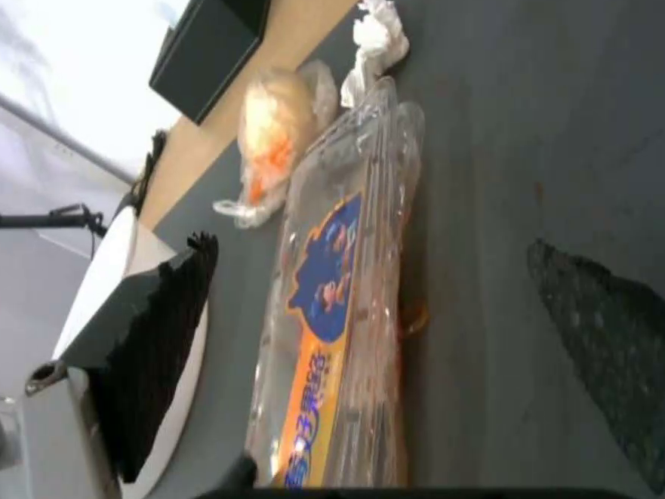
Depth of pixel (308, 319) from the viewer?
20.6 cm.
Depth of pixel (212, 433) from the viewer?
29.7 cm.
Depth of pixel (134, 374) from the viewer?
8.3 cm.
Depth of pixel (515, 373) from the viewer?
15.5 cm.
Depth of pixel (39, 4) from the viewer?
67.7 cm.
